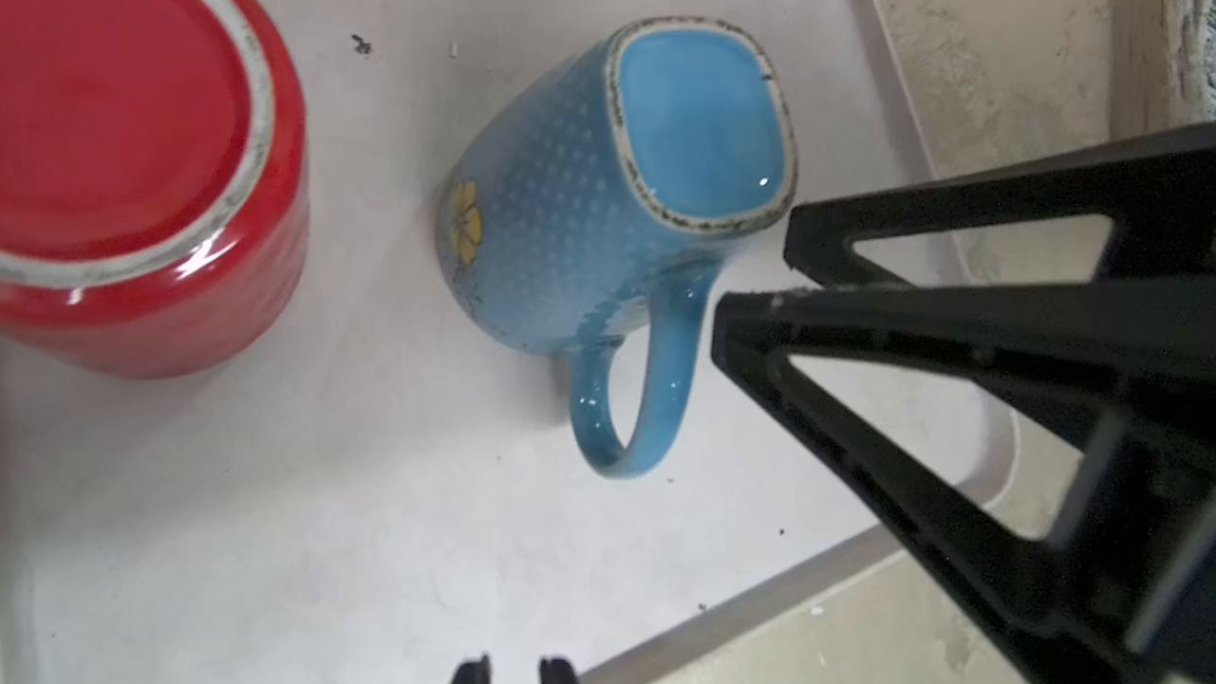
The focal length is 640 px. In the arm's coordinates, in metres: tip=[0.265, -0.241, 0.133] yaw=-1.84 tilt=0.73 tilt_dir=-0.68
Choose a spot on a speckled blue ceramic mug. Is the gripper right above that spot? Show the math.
Speckled blue ceramic mug: at (613, 187)
Going straight down, the gripper lands at: (403, 510)
Error right in the picture: about 0.029 m
Error up in the picture: about 0.074 m
Picture right, in the arm's axes = (cos(yaw), sin(yaw)) = (cos(-1.84), sin(-1.84)) = (-0.266, -0.964)
Picture up, in the arm's axes = (-sin(yaw), cos(yaw)) = (0.964, -0.266)
Move = error right * picture right + error up * picture up = 0.029 * (-0.266, -0.964) + 0.074 * (0.964, -0.266) = (0.064, -0.048) m
Goal = tip + move = (0.265, -0.241) + (0.064, -0.048) = (0.329, -0.289) m
Distance to move = sqrt(0.064^2 + (-0.048)^2) = 0.080 m
Lined up (within 0.02 m)? 0.080 >= 0.02, so no
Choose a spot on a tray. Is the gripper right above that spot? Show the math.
Tray: at (259, 539)
Going straight down, the gripper lands at: (403, 510)
Error right in the picture: about -0.042 m
Error up in the picture: about -0.005 m
Picture right, in the arm's axes = (cos(yaw), sin(yaw)) = (cos(-1.84), sin(-1.84)) = (-0.266, -0.964)
Picture up, in the arm's axes = (-sin(yaw), cos(yaw)) = (0.964, -0.266)
Move = error right * picture right + error up * picture up = -0.042 * (-0.266, -0.964) + (-0.005) * (0.964, -0.266) = (0.006, 0.042) m
Goal = tip + move = (0.265, -0.241) + (0.006, 0.042) = (0.271, -0.199) m
Distance to move = sqrt(0.006^2 + 0.042^2) = 0.042 m
Lined up (within 0.02 m)? 0.042 >= 0.02, so no
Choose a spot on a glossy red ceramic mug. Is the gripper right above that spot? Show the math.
Glossy red ceramic mug: at (63, 116)
Going straight down, the gripper lands at: (403, 510)
Error right in the picture: about -0.074 m
Error up in the picture: about 0.078 m
Picture right, in the arm's axes = (cos(yaw), sin(yaw)) = (cos(-1.84), sin(-1.84)) = (-0.266, -0.964)
Picture up, in the arm's axes = (-sin(yaw), cos(yaw)) = (0.964, -0.266)
Move = error right * picture right + error up * picture up = -0.074 * (-0.266, -0.964) + 0.078 * (0.964, -0.266) = (0.095, 0.051) m
Goal = tip + move = (0.265, -0.241) + (0.095, 0.051) = (0.360, -0.190) m
Distance to move = sqrt(0.095^2 + 0.051^2) = 0.108 m
Lined up (within 0.02 m)? 0.108 >= 0.02, so no
